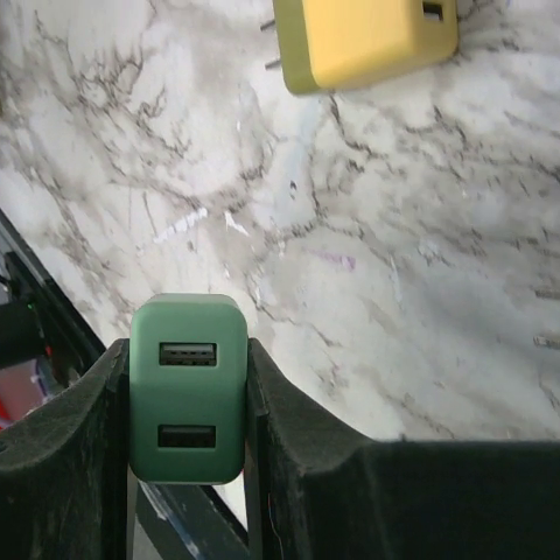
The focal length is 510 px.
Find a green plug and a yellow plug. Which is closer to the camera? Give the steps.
Green plug: pixel (187, 373), depth ≈ 11.0 cm
Yellow plug: pixel (352, 41), depth ≈ 13.7 cm
Depths: 11.0 < 13.7
Closer: green plug
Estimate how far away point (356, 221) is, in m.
0.18
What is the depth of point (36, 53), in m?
0.38
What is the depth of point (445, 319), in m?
0.17
